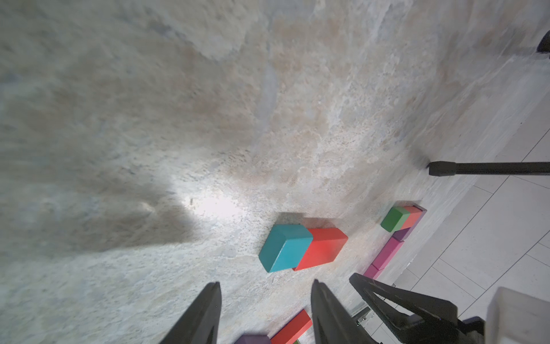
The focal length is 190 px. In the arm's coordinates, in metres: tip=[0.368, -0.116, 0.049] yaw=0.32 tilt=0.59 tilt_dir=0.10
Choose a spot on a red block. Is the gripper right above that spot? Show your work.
Red block: pixel (329, 238)
Where the gripper would land: (236, 239)
Offset right in the image ≈ 0.075 m
Offset up in the image ≈ -0.032 m
Image right, in the arm's axes = (cos(yaw), sin(yaw)) = (cos(0.32), sin(0.32)) = (0.949, 0.315)
Image up, in the arm's axes = (-sin(yaw), cos(yaw)) = (-0.315, 0.949)
Move = offset right × image right + offset up × image up = 0.075 × (0.949, 0.315) + (-0.032) × (-0.315, 0.949) = (0.081, -0.007) m
Goal = tip + move = (0.368, -0.116) + (0.081, -0.007) = (0.449, -0.123) m
Distance to move = √(0.081² + (-0.007)²) = 0.081 m
Lined up (within 0.02 m)? 0.081 ≥ 0.02, so no
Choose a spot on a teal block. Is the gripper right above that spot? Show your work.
Teal block: pixel (289, 239)
Where the gripper would land: (236, 239)
Offset right in the image ≈ 0.029 m
Offset up in the image ≈ -0.004 m
Image right, in the arm's axes = (cos(yaw), sin(yaw)) = (cos(0.32), sin(0.32)) = (0.949, 0.315)
Image up, in the arm's axes = (-sin(yaw), cos(yaw)) = (-0.315, 0.949)
Move = offset right × image right + offset up × image up = 0.029 × (0.949, 0.315) + (-0.004) × (-0.315, 0.949) = (0.029, 0.005) m
Goal = tip + move = (0.368, -0.116) + (0.029, 0.005) = (0.397, -0.111) m
Distance to move = √(0.029² + 0.005²) = 0.029 m
Lined up (within 0.02 m)? 0.029 ≥ 0.02, so no
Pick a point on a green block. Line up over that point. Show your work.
Green block: pixel (396, 218)
Where the gripper would land: (236, 239)
Offset right in the image ≈ 0.212 m
Offset up in the image ≈ -0.083 m (measured in the arm's xy plane; from this camera angle, the point appears above the landing spot)
Image right, in the arm's axes = (cos(yaw), sin(yaw)) = (cos(0.32), sin(0.32)) = (0.949, 0.315)
Image up, in the arm's axes = (-sin(yaw), cos(yaw)) = (-0.315, 0.949)
Move = offset right × image right + offset up × image up = 0.212 × (0.949, 0.315) + (-0.083) × (-0.315, 0.949) = (0.227, -0.012) m
Goal = tip + move = (0.368, -0.116) + (0.227, -0.012) = (0.595, -0.128) m
Distance to move = √(0.227² + (-0.012)²) = 0.227 m
Lined up to begin with (within 0.02 m)? 0.227 ≥ 0.02, so no
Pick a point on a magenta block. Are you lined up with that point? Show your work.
Magenta block: pixel (392, 246)
Where the gripper would land: (236, 239)
Offset right in the image ≈ 0.267 m
Offset up in the image ≈ -0.175 m
Image right, in the arm's axes = (cos(yaw), sin(yaw)) = (cos(0.32), sin(0.32)) = (0.949, 0.315)
Image up, in the arm's axes = (-sin(yaw), cos(yaw)) = (-0.315, 0.949)
Move = offset right × image right + offset up × image up = 0.267 × (0.949, 0.315) + (-0.175) × (-0.315, 0.949) = (0.309, -0.082) m
Goal = tip + move = (0.368, -0.116) + (0.309, -0.082) = (0.677, -0.198) m
Distance to move = √(0.309² + (-0.082)²) = 0.320 m
Lined up (within 0.02 m)? 0.320 ≥ 0.02, so no
